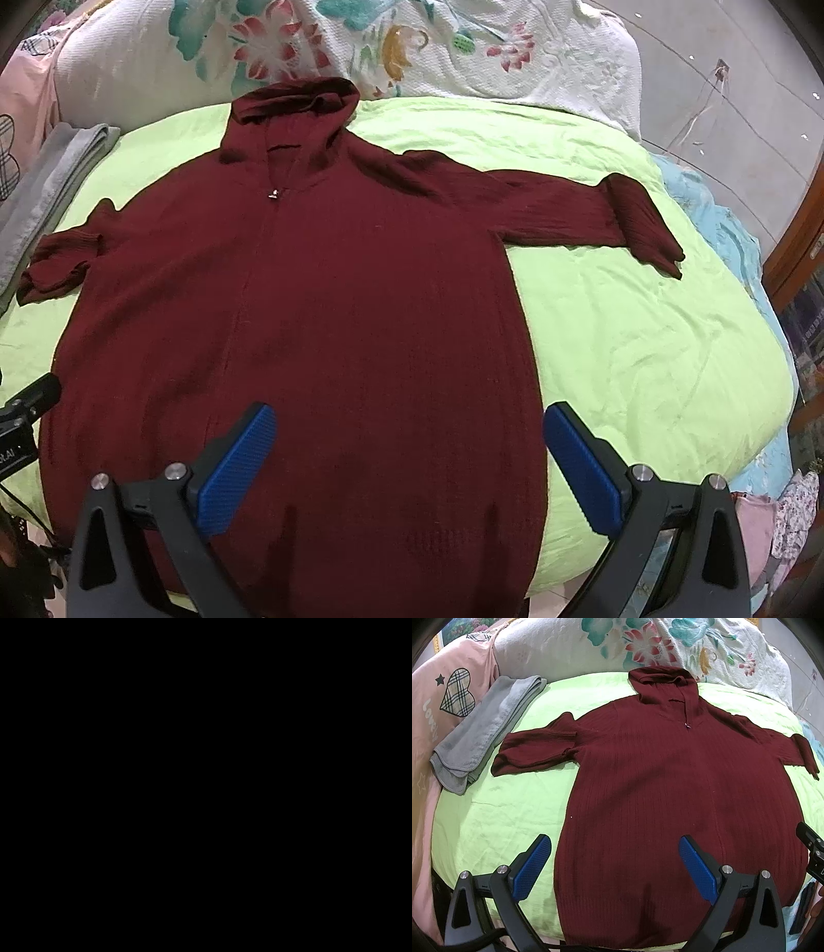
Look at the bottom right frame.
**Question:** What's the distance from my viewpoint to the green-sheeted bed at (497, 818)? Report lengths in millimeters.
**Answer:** 233 millimeters

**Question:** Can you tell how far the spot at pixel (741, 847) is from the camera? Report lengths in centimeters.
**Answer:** 15.0 centimeters

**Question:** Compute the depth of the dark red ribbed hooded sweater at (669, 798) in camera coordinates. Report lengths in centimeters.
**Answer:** 21.7 centimeters

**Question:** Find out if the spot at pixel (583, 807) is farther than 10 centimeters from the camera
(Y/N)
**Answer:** Y

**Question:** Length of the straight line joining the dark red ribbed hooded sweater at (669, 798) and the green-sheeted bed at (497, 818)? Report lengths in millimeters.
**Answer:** 297 millimeters

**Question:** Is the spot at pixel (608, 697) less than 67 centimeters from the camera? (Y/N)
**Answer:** Y

